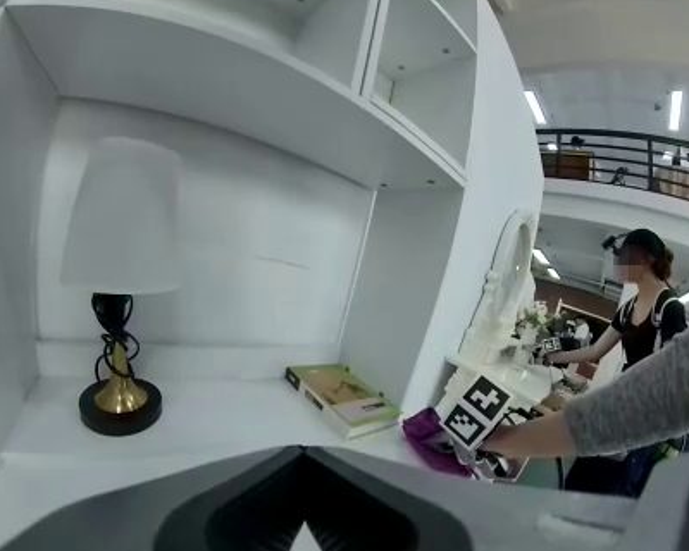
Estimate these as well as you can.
How far away does point (236, 222) sit from the point where this was shot in centimeters? Tell me briefly.
Answer:
The depth is 48.0 centimetres.
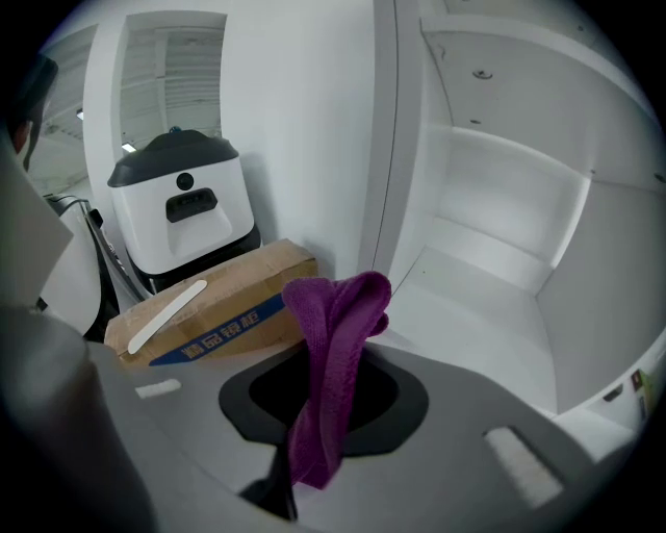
How far away does the box at (220, 307) sit from the point where this was shot in centimeters? Tell me briefly.
Answer:
The depth is 28.9 centimetres.
